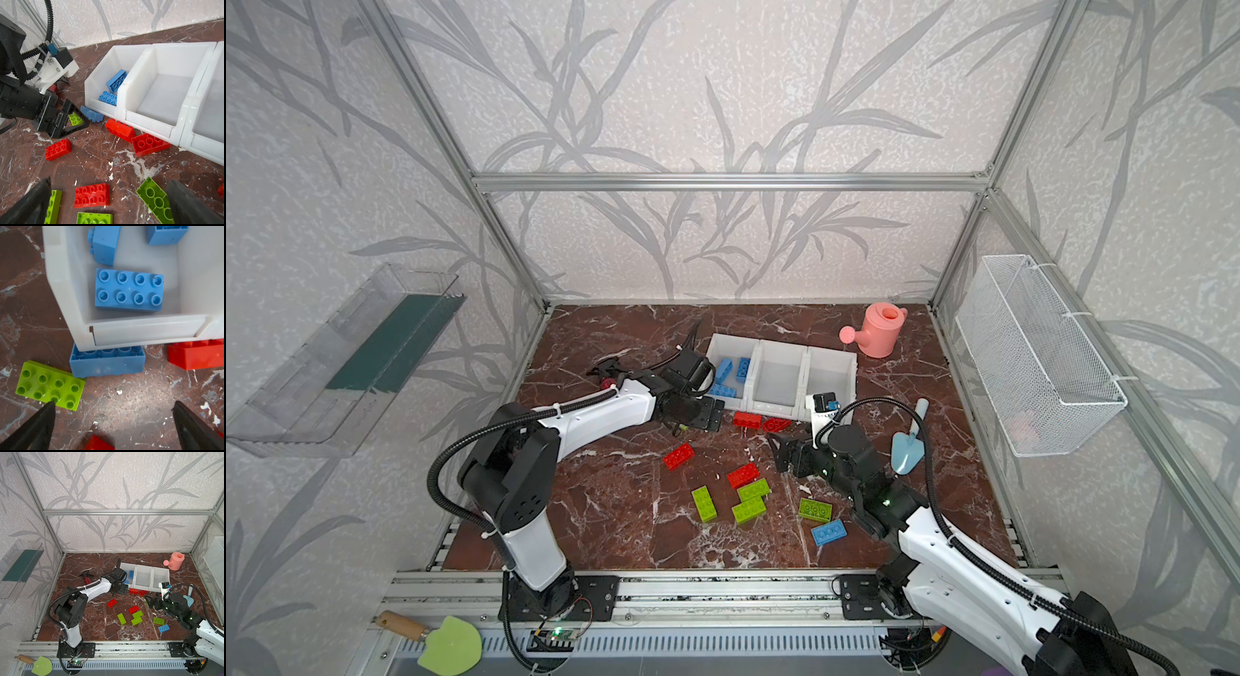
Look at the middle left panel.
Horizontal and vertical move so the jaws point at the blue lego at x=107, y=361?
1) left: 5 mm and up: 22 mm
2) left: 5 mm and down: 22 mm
1) left: 5 mm and up: 22 mm
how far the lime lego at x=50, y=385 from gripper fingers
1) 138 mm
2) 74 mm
2) 74 mm
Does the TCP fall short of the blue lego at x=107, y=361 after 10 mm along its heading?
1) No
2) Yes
2) Yes
